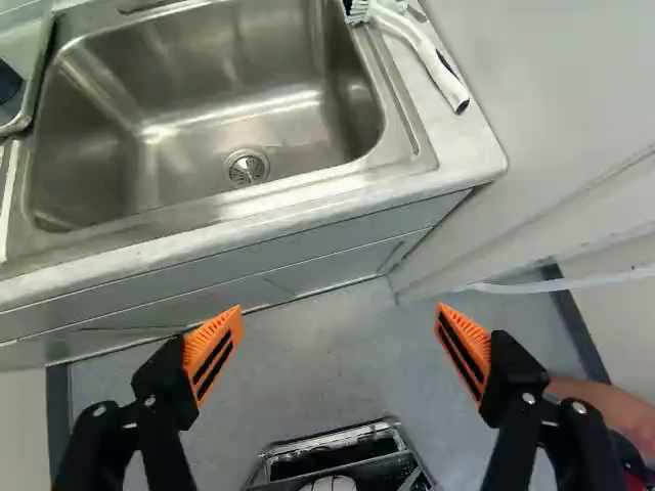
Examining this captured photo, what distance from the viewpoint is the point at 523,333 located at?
1107mm

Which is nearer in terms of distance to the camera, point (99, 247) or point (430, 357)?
point (99, 247)

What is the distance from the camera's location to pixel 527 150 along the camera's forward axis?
30.0cm

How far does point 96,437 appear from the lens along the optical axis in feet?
0.293

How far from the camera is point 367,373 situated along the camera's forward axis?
1060mm

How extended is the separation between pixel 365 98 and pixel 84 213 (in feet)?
1.630

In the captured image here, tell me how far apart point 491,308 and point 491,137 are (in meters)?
1.028

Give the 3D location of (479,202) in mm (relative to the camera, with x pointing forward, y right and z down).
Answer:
(405, 237, -90)

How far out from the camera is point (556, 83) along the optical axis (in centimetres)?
24.5

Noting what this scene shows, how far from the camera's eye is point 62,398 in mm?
996

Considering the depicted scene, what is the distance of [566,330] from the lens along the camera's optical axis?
110.9 centimetres

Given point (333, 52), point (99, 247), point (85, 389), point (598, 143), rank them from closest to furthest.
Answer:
point (598, 143)
point (99, 247)
point (333, 52)
point (85, 389)

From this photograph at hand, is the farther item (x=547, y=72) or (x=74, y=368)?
(x=74, y=368)

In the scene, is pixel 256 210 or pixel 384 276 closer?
pixel 256 210

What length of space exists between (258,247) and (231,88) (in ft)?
1.487

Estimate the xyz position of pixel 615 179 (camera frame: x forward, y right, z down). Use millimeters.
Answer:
(217, 257, -71)

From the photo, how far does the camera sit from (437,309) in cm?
113.1

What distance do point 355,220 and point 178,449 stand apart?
316mm

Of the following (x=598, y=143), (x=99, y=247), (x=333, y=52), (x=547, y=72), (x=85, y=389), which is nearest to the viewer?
(x=598, y=143)

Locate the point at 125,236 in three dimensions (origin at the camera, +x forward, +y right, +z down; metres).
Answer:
(0.315, -0.274, -0.025)

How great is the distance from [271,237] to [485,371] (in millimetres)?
284

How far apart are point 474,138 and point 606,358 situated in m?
1.270

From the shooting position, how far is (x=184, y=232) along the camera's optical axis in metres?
0.315
